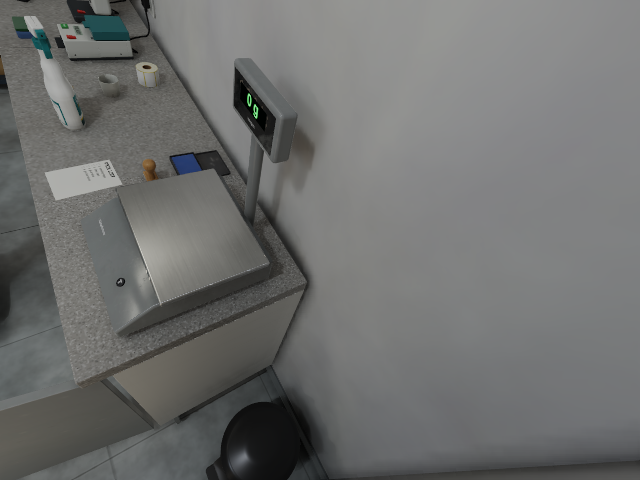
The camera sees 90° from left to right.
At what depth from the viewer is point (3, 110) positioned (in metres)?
2.037

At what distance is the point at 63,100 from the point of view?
0.855 meters

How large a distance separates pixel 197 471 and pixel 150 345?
893mm

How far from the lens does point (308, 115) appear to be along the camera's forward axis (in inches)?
24.27

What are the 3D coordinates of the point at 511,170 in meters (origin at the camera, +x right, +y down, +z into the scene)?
(0.204, -0.074, 0.342)

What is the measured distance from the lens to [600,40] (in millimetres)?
256

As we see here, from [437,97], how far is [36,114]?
3.690 feet

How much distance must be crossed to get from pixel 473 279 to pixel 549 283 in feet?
0.294

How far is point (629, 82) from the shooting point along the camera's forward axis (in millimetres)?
250

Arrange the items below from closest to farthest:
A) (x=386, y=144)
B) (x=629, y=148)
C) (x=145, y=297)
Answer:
(x=629, y=148) → (x=386, y=144) → (x=145, y=297)

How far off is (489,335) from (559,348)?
82 millimetres

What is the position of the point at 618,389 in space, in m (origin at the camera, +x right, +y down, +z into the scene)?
(0.300, 0.150, 0.322)

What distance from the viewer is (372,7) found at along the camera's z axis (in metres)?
0.423

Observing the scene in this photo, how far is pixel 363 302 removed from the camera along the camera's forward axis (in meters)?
0.658

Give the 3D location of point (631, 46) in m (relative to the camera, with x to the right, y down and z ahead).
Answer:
(0.237, -0.147, 0.244)

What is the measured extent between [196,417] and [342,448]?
659 mm

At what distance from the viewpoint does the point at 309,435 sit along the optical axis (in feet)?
4.187

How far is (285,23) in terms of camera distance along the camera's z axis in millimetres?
588

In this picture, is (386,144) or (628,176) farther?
(386,144)

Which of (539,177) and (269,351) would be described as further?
(269,351)

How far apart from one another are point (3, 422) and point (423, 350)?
79.3 cm

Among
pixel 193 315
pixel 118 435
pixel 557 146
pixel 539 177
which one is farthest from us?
pixel 118 435
